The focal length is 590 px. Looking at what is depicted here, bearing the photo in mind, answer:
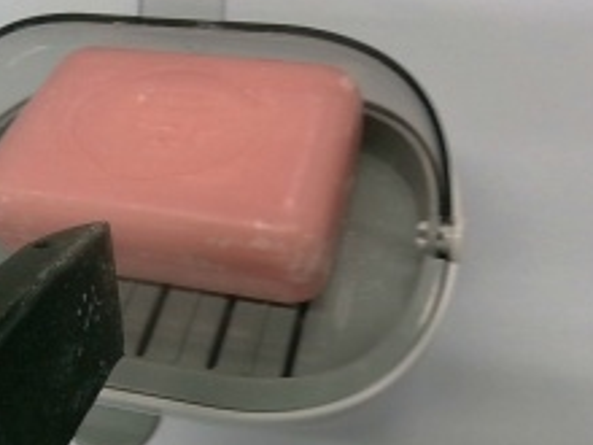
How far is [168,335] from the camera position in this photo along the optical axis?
0.480ft

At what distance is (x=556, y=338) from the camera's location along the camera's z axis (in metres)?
0.16

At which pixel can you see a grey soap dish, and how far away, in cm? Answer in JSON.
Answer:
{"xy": [400, 338], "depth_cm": 12.5}

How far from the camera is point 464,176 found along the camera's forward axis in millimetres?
170

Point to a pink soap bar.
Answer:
[168,168]

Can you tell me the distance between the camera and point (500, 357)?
0.524 ft

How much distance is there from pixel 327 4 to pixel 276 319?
10.6 cm

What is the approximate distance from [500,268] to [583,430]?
0.05 m

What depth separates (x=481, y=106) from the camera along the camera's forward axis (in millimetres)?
171

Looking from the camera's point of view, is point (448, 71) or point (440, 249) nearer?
point (440, 249)

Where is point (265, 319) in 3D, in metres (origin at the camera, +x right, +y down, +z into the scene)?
(-0.007, 0.023, 0.142)

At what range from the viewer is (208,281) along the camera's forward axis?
0.14 meters

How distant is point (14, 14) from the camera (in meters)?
0.22

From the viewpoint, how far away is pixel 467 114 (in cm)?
17.2

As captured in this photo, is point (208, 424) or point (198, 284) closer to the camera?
point (198, 284)

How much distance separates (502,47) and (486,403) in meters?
0.10

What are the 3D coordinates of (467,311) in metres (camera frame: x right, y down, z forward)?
(0.049, 0.025, 0.164)

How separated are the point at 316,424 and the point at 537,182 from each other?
9.5 cm
